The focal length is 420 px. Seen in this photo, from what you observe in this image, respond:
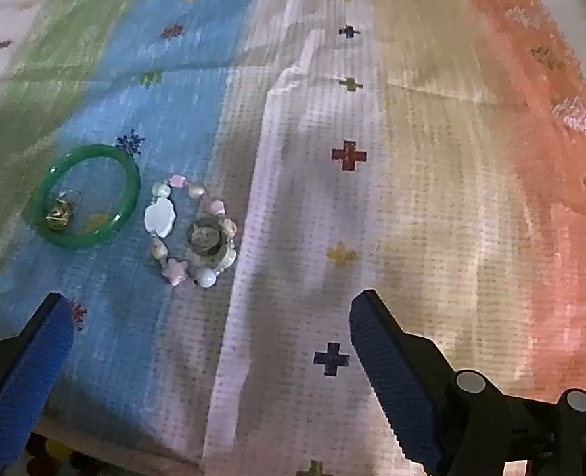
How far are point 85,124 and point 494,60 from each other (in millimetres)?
311

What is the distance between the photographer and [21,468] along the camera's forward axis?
15.8 cm

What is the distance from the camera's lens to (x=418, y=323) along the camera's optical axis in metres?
0.201

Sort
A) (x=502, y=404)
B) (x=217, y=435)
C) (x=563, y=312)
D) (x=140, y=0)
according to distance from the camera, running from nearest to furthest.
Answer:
(x=502, y=404), (x=217, y=435), (x=563, y=312), (x=140, y=0)

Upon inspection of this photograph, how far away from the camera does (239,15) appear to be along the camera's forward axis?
297 mm

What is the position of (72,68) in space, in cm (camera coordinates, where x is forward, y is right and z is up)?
(28.1, -17.5, 13.6)

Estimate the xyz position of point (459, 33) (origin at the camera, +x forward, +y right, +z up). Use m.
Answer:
(0.288, 0.142, 0.157)

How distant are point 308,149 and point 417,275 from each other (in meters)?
0.095

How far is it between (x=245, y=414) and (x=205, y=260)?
81mm

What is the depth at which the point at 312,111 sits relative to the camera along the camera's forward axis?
25.1cm

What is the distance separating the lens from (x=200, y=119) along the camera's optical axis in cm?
25.3

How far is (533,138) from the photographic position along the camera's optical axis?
247 mm

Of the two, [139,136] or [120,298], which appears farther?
[139,136]

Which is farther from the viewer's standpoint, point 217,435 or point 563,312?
point 563,312

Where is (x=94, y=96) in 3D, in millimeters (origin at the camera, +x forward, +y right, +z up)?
(266, -143, 103)

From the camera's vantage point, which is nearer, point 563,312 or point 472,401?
point 472,401

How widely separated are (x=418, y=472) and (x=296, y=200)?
6.13 inches

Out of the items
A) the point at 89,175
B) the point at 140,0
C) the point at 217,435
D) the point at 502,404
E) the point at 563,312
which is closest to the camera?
the point at 502,404

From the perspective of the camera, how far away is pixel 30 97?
26.9 centimetres

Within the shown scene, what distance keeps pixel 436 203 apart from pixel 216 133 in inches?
5.45

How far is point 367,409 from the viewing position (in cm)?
18.0

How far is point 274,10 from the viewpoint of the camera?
0.979ft

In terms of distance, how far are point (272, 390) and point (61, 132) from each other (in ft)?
0.726
